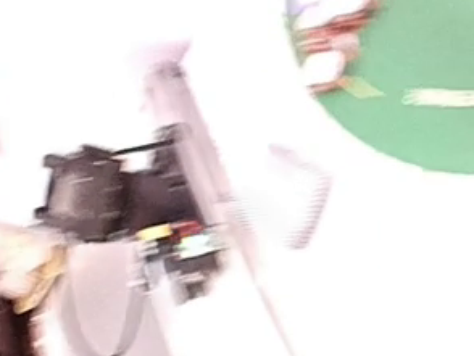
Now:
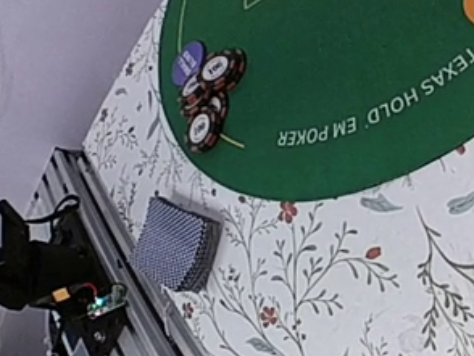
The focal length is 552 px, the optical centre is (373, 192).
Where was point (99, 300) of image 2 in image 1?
[188, 241]
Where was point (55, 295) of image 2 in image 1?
[141, 234]
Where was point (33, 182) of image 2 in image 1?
[129, 98]
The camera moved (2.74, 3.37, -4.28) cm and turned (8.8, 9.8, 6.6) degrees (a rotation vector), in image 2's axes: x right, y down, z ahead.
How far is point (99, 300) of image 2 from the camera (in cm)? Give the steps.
In image 1: (188, 241)
Lens distortion: too large to triangulate
Depth by eye ≈ 47.9 cm
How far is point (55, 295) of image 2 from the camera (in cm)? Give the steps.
In image 1: (141, 234)
Lens distortion: too large to triangulate
Depth by eye ≈ 44.9 cm
